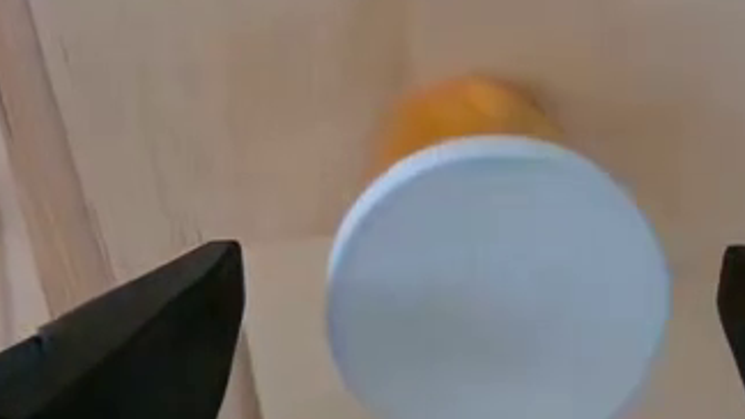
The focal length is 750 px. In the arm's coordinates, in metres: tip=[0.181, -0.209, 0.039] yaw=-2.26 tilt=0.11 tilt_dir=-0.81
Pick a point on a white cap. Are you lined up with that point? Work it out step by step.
White cap: pixel (493, 305)
Where the gripper would land: (498, 281)
Error right in the image ~ -0.003 m
Error up in the image ~ 0.005 m, after correcting for the viewing angle (in raw pixels, the point is below the landing spot)
Image right, in the arm's axes = (cos(yaw), sin(yaw)) = (cos(-2.26), sin(-2.26)) = (-0.636, -0.772)
Image up, in the arm's axes = (-sin(yaw), cos(yaw)) = (0.772, -0.636)
Move = error right * image right + error up * image up = -0.003 * (-0.636, -0.772) + 0.005 * (0.772, -0.636) = (0.006, -0.001) m
Goal = tip + move = (0.181, -0.209) + (0.006, -0.001) = (0.187, -0.210) m
Distance to move = sqrt(0.006**2 + (-0.001)**2) = 0.006 m
Lined up (within 0.02 m)? 0.006 < 0.02, so yes
